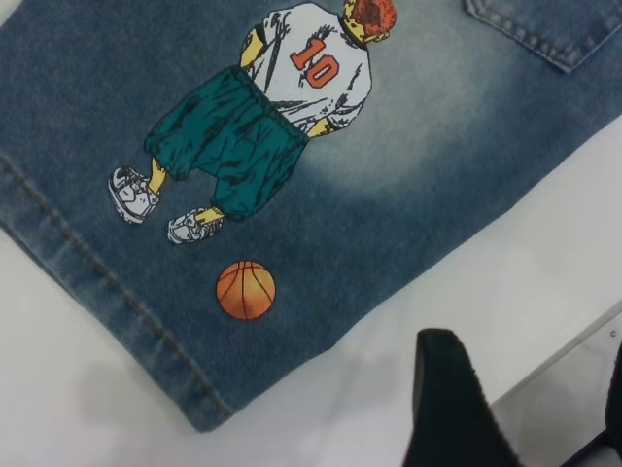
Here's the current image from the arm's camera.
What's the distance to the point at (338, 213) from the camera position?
roughly 29.2 centimeters

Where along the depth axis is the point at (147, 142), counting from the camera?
roughly 27.8 centimeters

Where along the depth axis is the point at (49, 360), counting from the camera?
roughly 27.2 centimeters

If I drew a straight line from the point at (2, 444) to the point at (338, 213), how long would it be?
roughly 18.6 centimeters

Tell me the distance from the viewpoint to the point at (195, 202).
roughly 28.2 centimeters

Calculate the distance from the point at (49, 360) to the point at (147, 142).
roughly 10.9 centimeters

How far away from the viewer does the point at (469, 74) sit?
roughly 31.2 centimeters

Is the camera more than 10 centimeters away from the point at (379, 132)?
yes

